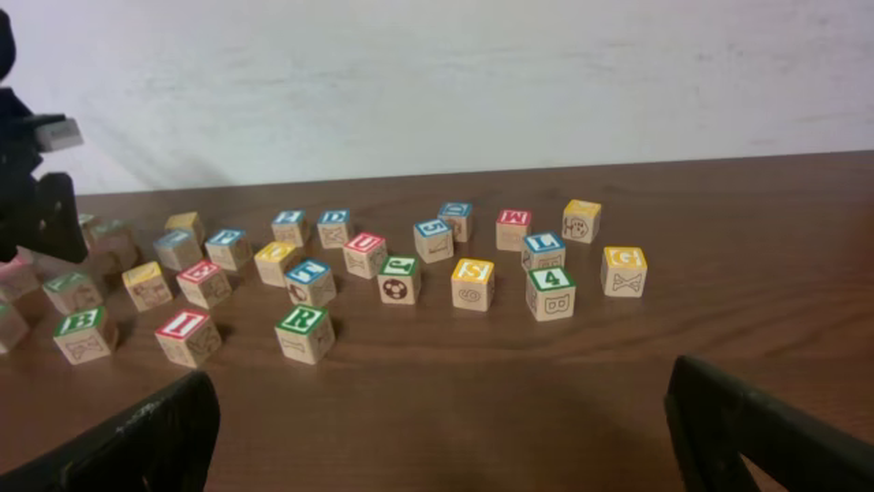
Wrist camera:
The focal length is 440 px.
1. To slide the cube @ (623, 264) toward the centre of the photo, which side of it should you push on, right or left?
a. left b. right
b
2. Which direction, left or right, would the block @ (305, 330) need to go to end up on the other side of the cube @ (623, 264) as seen by the camera?
a. left b. right
b
3. The block @ (305, 330) would vanish from the frame earliest under a pan in which direction, right or left?
a. right b. left
a
